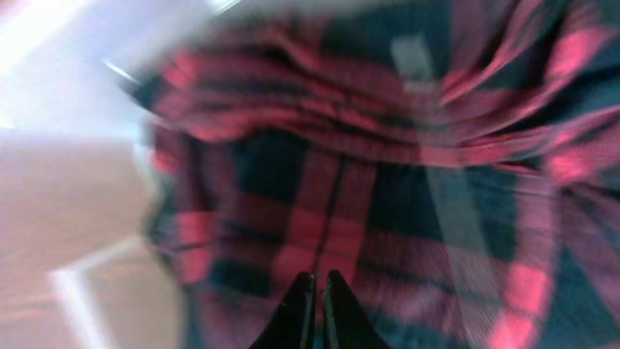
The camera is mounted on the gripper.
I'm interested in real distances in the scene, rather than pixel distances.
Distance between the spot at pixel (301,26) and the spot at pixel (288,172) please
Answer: Around 5.4 cm.
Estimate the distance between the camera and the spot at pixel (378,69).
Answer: About 11.3 cm.
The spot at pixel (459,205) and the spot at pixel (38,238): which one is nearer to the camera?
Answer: The spot at pixel (459,205) is closer.
